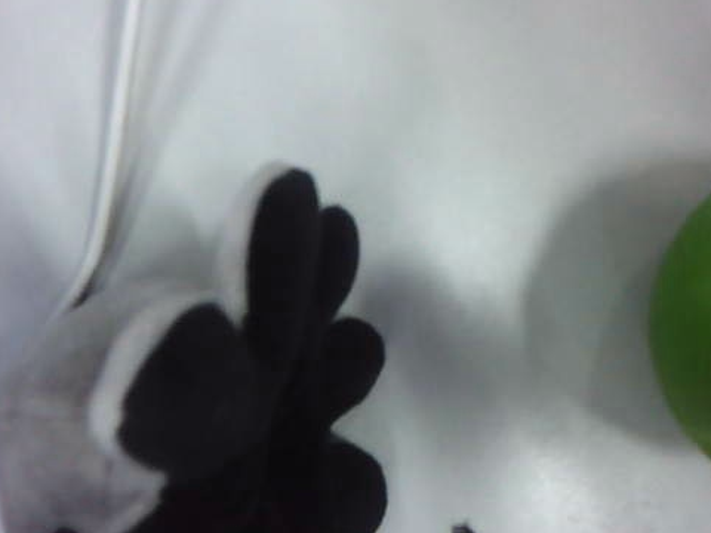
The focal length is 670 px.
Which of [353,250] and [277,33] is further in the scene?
[277,33]

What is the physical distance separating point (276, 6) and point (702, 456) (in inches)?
5.81

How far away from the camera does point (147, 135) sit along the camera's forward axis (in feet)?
0.474

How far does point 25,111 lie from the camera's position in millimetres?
140

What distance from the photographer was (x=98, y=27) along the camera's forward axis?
0.143 metres

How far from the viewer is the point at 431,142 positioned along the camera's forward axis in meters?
0.157

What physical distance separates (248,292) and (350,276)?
4.0 centimetres

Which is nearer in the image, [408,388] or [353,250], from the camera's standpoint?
[353,250]

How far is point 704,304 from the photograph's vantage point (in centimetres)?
12.6

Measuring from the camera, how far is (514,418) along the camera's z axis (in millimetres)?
159

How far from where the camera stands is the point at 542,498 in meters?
0.160

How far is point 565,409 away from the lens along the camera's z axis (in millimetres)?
162

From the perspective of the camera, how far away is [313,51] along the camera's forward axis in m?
0.152

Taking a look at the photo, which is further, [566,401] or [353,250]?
[566,401]

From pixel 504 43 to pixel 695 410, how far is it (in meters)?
0.090

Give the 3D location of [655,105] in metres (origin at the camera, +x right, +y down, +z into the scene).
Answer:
(0.073, -0.039, 0.168)

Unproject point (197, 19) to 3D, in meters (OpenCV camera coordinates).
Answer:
(-0.035, -0.054, 0.147)

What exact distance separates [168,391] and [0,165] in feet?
0.293

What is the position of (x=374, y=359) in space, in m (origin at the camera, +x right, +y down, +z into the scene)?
(0.004, 0.020, 0.143)

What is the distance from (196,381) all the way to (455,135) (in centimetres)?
10.0
